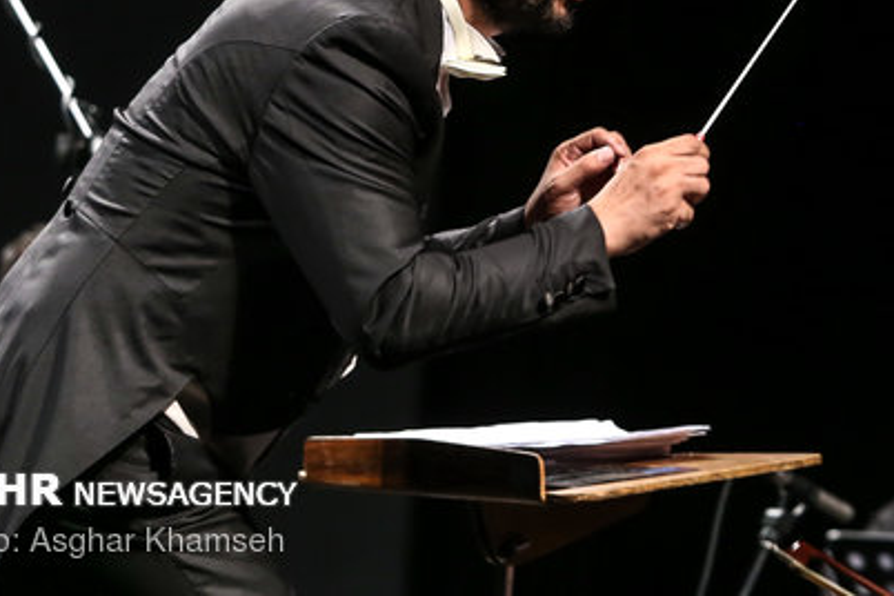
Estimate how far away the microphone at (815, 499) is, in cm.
648.8
